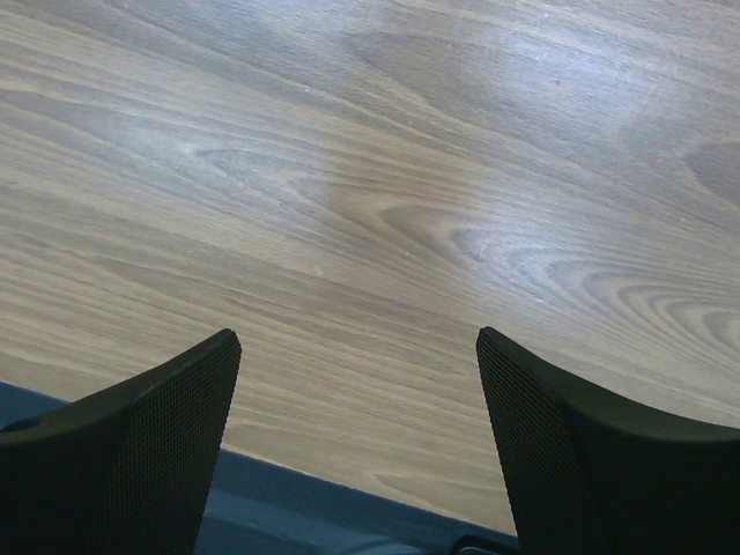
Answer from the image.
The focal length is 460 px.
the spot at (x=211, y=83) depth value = 0.20 m.
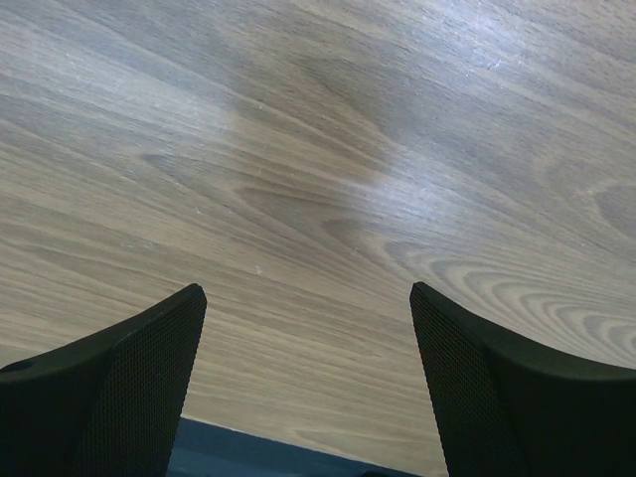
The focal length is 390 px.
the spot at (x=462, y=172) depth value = 0.19 m.
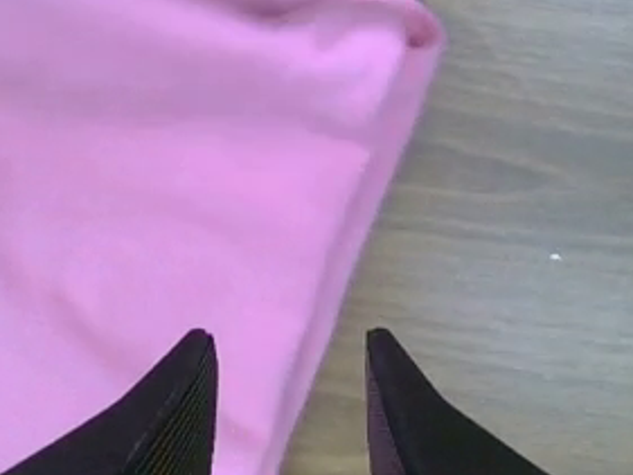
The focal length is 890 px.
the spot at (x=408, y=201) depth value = 0.22 m.
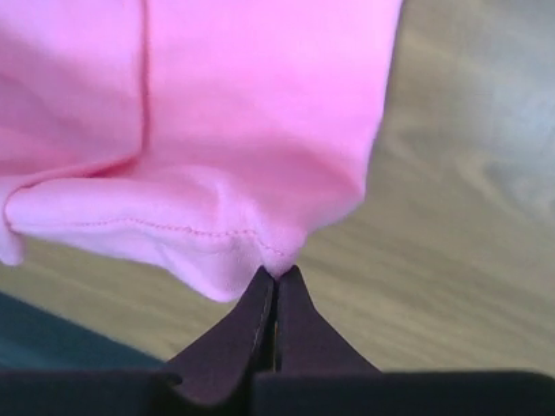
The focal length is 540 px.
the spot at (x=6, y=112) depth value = 0.22 m.
